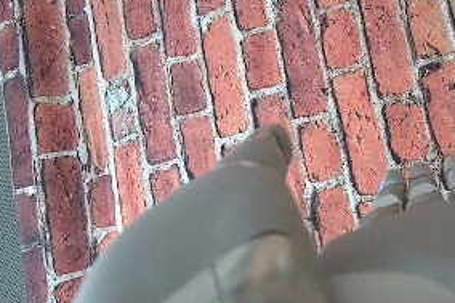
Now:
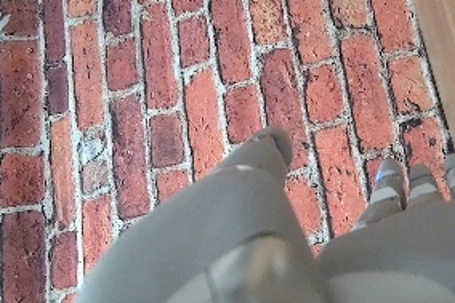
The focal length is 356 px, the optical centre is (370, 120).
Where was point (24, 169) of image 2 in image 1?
[57, 117]
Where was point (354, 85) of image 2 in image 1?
[372, 29]
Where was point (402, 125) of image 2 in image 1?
[422, 70]
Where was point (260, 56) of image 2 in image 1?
[276, 2]
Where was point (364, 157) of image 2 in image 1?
[383, 103]
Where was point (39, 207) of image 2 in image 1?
[74, 153]
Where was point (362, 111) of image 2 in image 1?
[381, 56]
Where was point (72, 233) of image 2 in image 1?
[107, 177]
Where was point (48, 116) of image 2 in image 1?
[75, 66]
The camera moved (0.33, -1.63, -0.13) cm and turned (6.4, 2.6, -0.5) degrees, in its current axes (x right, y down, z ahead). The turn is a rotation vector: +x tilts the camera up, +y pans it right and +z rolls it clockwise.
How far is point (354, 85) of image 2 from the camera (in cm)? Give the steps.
Same point in image 1: (372, 29)
Lens distortion: small, but non-square pixels can throw off triangulation
Estimated depth ≈ 57.6 cm
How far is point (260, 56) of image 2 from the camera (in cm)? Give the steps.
Same point in image 1: (276, 2)
Lens distortion: small, but non-square pixels can throw off triangulation
Estimated depth ≈ 59.9 cm
